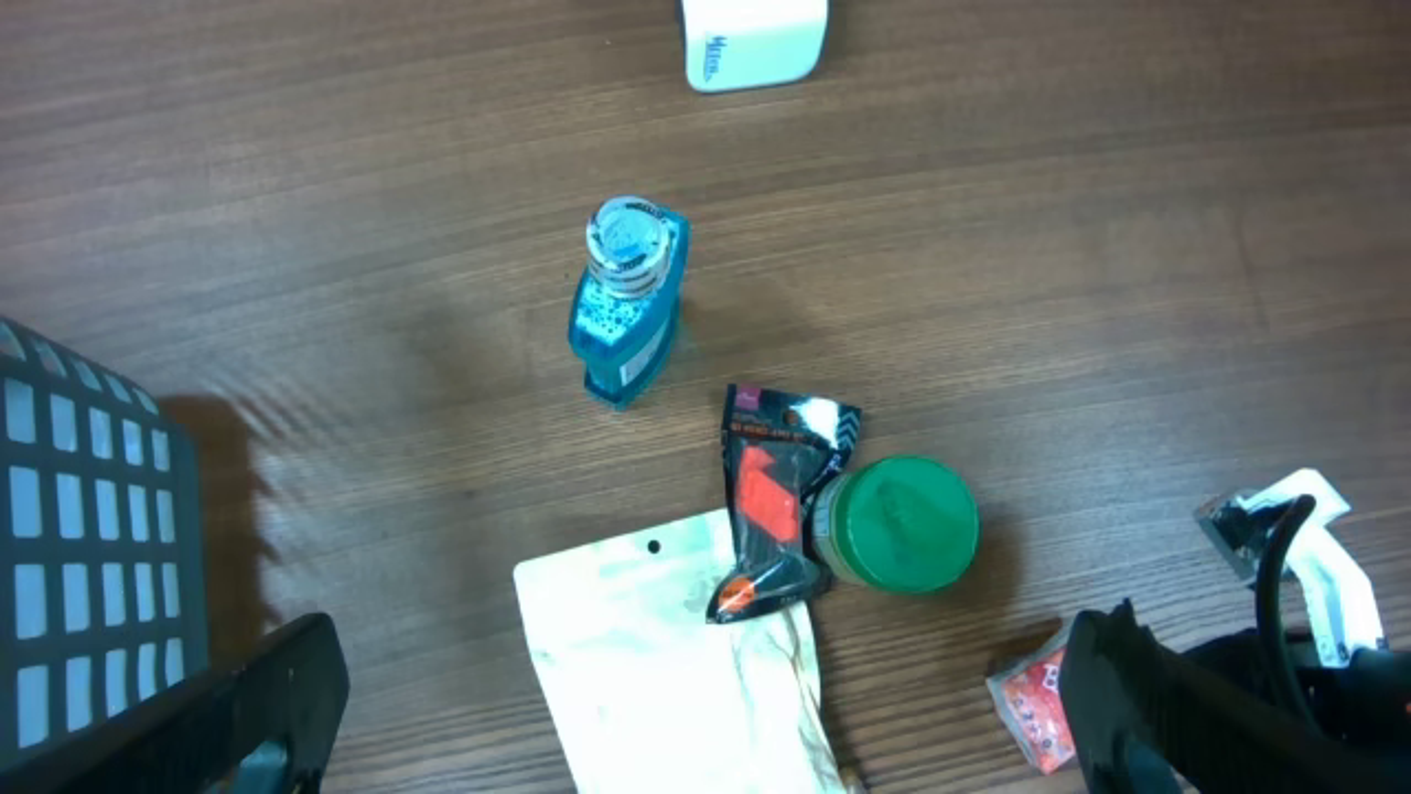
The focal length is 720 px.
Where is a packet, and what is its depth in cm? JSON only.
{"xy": [785, 431], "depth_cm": 41.4}
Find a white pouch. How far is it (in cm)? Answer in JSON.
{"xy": [684, 695], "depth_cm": 37.0}
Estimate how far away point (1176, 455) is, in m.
0.448
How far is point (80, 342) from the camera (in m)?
0.418
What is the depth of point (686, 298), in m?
0.448
